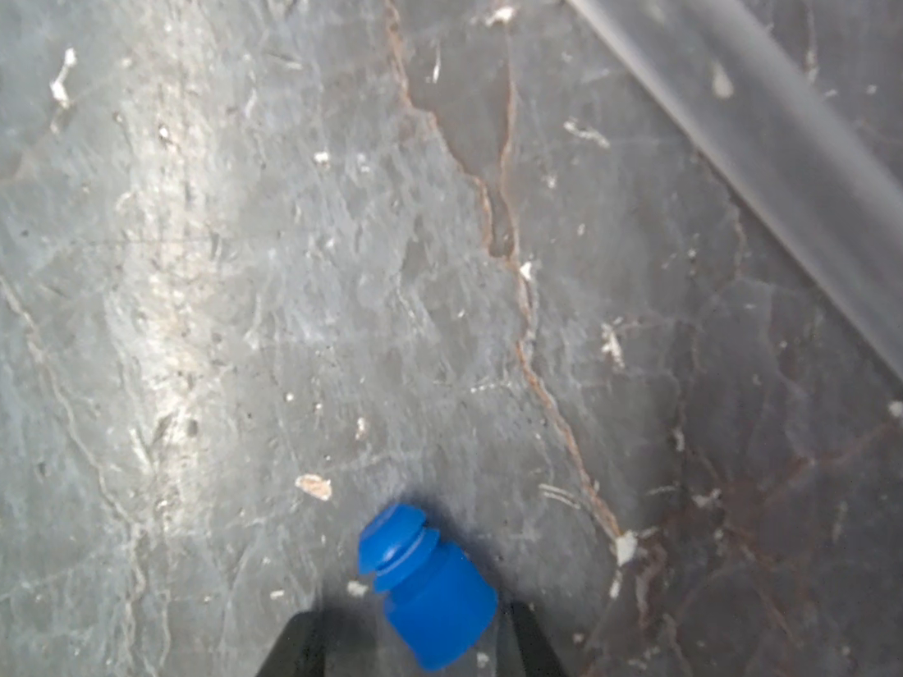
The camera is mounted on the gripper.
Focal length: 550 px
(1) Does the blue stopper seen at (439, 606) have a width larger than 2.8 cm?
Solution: No
